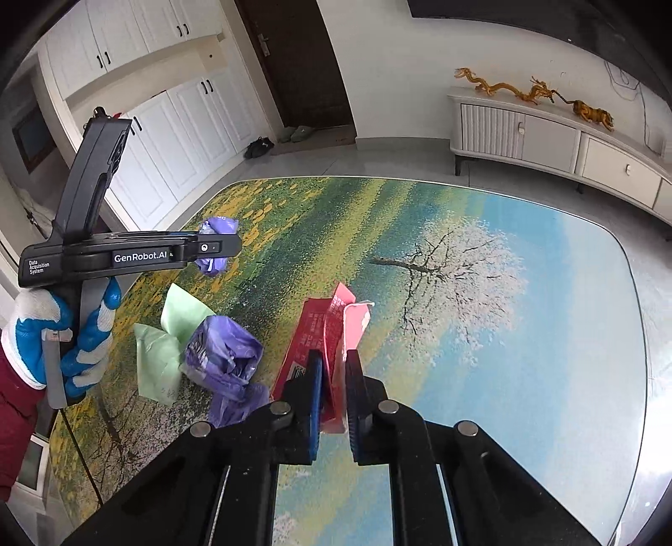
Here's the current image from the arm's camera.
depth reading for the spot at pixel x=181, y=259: 0.139 m
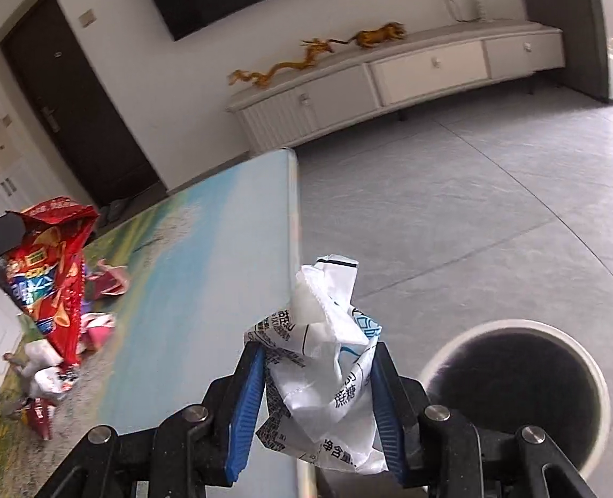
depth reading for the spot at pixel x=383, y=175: 1.202 m
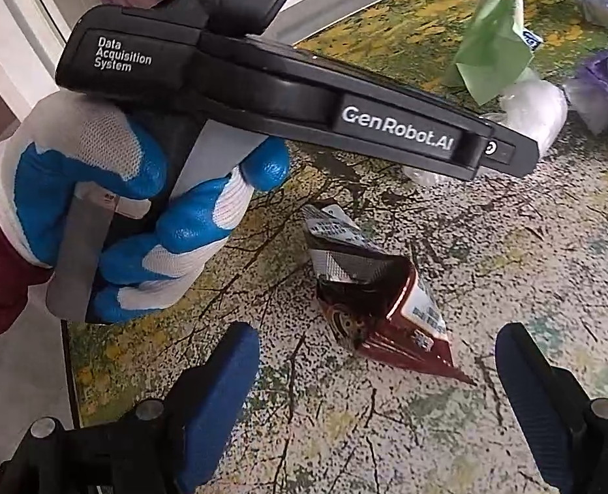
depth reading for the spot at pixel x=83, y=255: 0.133 m
